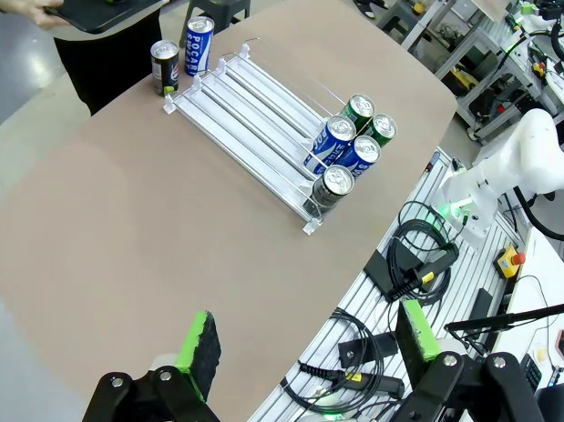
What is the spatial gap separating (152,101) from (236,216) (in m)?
0.296

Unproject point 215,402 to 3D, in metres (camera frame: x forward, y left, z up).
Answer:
(0.469, 0.109, -0.312)

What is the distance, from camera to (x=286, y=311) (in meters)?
0.551

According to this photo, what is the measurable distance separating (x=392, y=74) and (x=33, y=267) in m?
0.967

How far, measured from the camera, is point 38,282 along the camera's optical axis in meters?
0.444

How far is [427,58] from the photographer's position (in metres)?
2.332

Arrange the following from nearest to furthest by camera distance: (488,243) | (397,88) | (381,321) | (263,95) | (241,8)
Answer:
(263,95), (381,321), (397,88), (488,243), (241,8)

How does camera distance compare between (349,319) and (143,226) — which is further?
(349,319)

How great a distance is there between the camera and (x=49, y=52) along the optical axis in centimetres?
152.0

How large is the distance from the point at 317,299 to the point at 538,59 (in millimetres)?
2422

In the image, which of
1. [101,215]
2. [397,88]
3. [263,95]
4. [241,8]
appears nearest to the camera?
[101,215]

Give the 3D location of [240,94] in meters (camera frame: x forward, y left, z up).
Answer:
(0.665, 0.087, 0.247)

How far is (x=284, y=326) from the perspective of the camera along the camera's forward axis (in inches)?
21.33

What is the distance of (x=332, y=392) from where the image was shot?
63.4cm

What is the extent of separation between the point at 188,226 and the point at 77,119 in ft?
4.473

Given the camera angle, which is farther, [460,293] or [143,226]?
[460,293]

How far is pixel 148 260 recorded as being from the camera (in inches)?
20.27

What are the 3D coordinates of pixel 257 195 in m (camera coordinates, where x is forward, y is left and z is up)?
(0.605, 0.045, 0.028)

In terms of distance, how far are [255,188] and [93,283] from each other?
1.101 feet

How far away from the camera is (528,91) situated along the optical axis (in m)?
1.583

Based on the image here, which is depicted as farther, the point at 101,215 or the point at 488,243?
the point at 488,243

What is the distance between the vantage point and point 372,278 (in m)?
0.774

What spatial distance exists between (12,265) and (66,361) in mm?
194
